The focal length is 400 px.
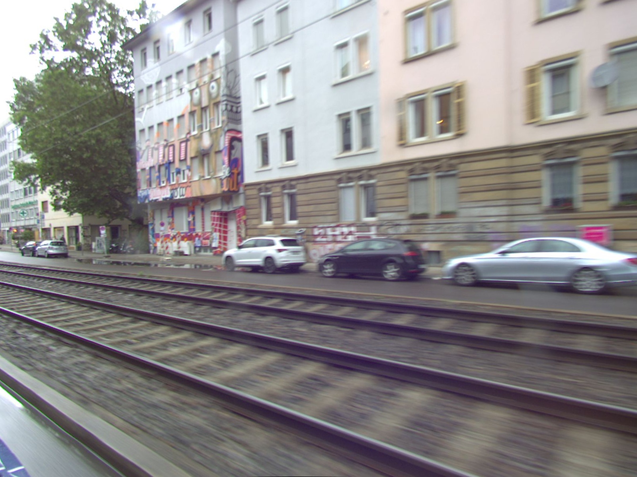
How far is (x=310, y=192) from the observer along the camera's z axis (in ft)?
66.1

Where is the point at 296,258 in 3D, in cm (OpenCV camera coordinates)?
(-97, 85, 1716)

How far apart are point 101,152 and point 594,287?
35600 millimetres

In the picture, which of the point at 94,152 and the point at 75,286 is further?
the point at 94,152

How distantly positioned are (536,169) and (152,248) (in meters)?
30.1

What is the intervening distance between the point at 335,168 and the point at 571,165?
9.43 meters

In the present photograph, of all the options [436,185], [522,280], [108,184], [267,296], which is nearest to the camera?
[267,296]

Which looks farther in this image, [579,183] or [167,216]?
[167,216]

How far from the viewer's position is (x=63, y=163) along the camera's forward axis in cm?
3115

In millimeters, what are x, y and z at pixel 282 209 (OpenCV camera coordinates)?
(-2000, -1559, 21736)

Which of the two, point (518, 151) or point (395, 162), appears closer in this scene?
point (518, 151)

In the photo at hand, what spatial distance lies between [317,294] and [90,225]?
43752 millimetres

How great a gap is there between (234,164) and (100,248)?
2143 cm

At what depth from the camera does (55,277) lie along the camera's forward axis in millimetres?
17050

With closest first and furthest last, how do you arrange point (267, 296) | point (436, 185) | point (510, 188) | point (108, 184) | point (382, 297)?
point (382, 297), point (267, 296), point (510, 188), point (436, 185), point (108, 184)

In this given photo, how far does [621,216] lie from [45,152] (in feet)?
118

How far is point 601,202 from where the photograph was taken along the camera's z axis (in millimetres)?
13189

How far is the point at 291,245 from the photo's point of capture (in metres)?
17.1

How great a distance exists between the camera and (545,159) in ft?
46.5

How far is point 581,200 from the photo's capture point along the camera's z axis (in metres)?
13.6

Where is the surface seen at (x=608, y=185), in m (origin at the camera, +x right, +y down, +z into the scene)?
(9.17, -1.62, 13.07)

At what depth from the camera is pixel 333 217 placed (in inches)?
763

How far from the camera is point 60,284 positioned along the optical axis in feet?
44.3
